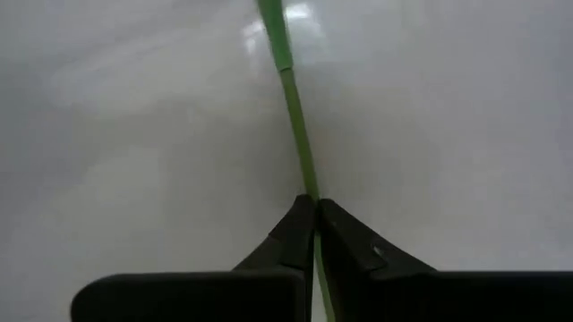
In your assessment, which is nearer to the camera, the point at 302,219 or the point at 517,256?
the point at 302,219

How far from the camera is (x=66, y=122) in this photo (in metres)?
0.106

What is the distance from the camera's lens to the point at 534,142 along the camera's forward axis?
111mm

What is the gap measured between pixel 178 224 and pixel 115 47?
6.9 cm

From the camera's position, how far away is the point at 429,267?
60mm

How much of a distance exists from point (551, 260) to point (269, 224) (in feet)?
0.396

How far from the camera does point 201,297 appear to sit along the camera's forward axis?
0.117 feet

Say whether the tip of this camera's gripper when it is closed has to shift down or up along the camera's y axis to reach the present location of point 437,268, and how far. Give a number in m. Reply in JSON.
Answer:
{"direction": "down", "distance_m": 0.026}

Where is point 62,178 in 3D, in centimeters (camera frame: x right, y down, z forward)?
(-8.8, 0.6, 11.1)

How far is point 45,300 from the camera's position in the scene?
12.3 cm

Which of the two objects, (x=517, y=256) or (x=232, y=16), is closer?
(x=232, y=16)

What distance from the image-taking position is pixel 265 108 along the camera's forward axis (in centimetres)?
10.6

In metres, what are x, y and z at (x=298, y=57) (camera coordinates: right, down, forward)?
(0.003, -0.038, 0.103)

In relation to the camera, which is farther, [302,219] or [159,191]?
[159,191]

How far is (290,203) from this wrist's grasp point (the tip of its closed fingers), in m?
0.011

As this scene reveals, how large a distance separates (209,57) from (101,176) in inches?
2.44

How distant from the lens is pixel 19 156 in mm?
109

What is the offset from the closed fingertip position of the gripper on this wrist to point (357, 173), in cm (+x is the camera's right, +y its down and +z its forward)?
(1.6, -1.5, 0.3)

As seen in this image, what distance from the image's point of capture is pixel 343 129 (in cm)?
10.9

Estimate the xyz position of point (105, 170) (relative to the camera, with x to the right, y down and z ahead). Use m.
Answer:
(-0.071, 0.003, 0.111)

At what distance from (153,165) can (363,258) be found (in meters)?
0.085

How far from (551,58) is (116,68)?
0.515ft

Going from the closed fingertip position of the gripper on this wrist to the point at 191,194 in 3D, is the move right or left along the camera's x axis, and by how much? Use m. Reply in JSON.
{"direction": "left", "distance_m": 0.049}

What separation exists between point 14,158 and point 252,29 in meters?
0.103

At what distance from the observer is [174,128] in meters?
0.107
